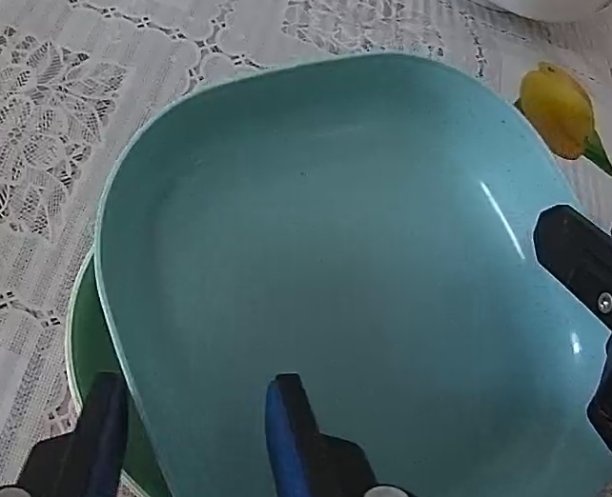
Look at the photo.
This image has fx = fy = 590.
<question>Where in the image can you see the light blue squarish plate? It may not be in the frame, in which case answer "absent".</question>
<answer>(350, 286)</answer>
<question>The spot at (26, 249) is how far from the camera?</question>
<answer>Maybe 162 millimetres.</answer>
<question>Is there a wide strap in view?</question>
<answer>No</answer>
